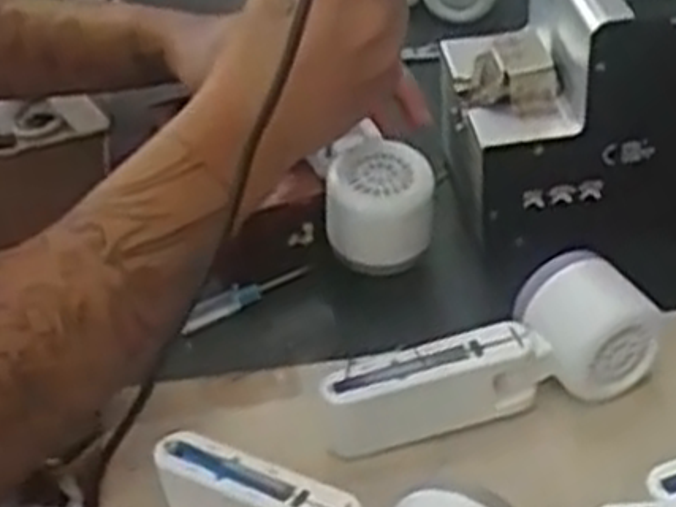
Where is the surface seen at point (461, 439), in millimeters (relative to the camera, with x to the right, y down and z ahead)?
(60, 91, 579)

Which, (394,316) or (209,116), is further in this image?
(394,316)

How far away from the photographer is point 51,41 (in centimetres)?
79.1

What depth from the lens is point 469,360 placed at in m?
0.561

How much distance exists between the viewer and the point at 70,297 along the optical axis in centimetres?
50.3

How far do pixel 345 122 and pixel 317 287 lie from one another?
0.121 metres

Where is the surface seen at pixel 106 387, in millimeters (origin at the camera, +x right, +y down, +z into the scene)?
(-103, 60, 533)

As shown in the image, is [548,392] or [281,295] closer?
[548,392]

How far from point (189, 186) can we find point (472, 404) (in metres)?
0.171

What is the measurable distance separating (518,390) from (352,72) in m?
0.174

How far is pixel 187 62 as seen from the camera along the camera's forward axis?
2.429ft

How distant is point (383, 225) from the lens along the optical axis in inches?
25.22

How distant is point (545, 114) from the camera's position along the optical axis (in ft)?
2.187

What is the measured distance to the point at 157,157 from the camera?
55.6cm

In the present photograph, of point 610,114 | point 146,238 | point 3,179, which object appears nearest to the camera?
point 146,238

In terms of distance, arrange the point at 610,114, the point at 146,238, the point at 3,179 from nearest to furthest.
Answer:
1. the point at 146,238
2. the point at 610,114
3. the point at 3,179

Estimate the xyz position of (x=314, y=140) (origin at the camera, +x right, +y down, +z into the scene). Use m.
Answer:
(-0.012, -0.057, 0.600)

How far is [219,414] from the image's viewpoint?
0.602 meters

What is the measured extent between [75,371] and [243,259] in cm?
19.2

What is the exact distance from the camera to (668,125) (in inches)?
25.53

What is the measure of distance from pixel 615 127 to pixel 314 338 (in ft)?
0.677

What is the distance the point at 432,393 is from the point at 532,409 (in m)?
0.057

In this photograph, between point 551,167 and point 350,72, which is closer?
point 350,72
